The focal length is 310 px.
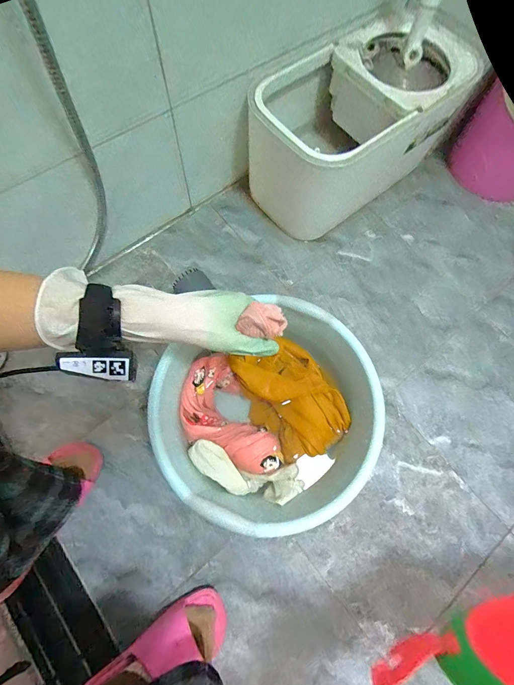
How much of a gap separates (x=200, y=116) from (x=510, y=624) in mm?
902

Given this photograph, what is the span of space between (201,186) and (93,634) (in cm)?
90.2

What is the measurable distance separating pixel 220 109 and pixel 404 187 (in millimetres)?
466

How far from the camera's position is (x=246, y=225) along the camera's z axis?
2.314 ft

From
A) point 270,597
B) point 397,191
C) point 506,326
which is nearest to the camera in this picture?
point 270,597

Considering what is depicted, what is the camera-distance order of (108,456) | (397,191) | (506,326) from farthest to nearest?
(397,191) > (506,326) > (108,456)

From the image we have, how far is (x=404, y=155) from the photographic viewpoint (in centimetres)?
63.0

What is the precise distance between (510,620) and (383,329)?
0.466 m

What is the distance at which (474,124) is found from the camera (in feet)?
2.322

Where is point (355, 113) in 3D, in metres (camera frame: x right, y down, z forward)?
(0.238, -0.554, 0.739)

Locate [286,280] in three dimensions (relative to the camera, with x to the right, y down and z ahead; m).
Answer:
(0.066, -0.136, 0.672)

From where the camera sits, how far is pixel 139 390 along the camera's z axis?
0.603 m

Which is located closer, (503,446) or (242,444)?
(242,444)

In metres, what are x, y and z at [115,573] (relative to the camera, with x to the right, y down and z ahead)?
(-0.231, 0.377, 0.497)

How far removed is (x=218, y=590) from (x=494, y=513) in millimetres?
497

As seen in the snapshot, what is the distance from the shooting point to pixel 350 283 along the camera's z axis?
0.677 m

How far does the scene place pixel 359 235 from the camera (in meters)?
0.709

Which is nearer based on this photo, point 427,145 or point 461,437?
point 461,437

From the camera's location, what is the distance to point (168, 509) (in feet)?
1.747

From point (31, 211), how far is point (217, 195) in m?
0.375

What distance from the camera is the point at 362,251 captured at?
0.701 metres

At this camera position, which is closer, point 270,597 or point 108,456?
point 270,597

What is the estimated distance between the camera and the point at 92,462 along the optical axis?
543 millimetres
